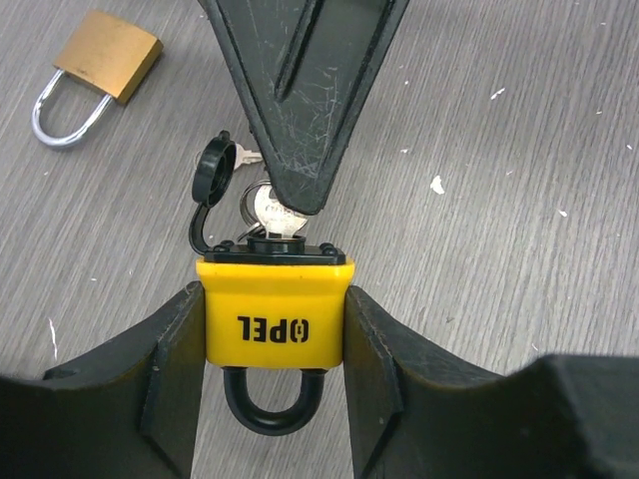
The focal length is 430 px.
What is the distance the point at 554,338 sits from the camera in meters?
0.216

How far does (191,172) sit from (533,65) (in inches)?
8.27

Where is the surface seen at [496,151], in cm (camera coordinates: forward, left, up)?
(24.5, -9.6, 4.8)

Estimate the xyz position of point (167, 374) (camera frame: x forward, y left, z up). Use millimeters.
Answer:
(87, 32, -28)

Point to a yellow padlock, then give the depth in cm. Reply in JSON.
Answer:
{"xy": [274, 320], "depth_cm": 13.0}

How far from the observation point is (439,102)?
0.257 m

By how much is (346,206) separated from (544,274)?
105mm

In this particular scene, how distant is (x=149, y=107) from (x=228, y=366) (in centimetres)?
21.6

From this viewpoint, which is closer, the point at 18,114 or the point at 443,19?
the point at 443,19

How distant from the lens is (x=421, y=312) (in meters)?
0.226

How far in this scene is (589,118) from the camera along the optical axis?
24.4cm

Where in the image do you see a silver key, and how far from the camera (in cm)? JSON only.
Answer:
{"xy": [269, 211], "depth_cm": 13.8}

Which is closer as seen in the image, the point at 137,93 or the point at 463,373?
the point at 463,373

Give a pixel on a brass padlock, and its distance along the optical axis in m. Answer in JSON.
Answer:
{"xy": [107, 62], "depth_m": 0.278}

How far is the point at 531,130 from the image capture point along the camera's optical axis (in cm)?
24.6

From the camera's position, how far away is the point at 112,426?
5.9 centimetres

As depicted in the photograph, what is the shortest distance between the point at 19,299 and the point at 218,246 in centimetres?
20.5

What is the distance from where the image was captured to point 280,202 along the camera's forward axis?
133mm

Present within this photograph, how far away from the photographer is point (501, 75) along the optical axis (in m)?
0.257

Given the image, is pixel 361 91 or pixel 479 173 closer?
pixel 361 91
